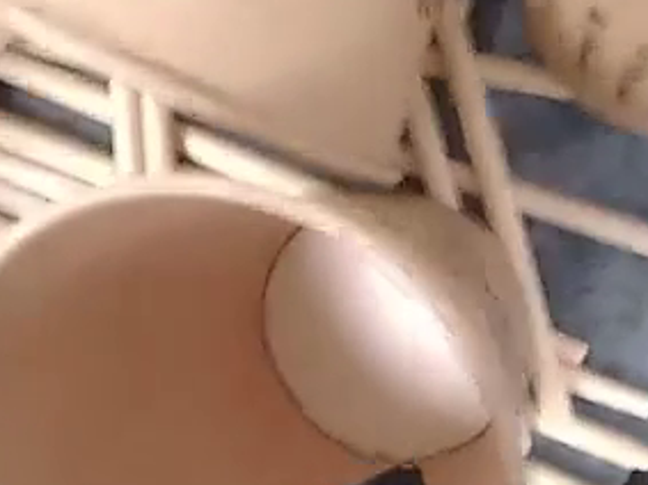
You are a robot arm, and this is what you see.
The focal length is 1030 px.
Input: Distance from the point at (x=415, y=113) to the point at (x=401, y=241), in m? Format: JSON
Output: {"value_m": 0.079}
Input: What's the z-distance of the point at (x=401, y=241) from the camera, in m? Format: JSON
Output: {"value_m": 0.125}
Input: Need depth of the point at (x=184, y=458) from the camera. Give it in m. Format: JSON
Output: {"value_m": 0.185}
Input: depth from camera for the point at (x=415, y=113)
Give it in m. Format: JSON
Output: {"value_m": 0.200}
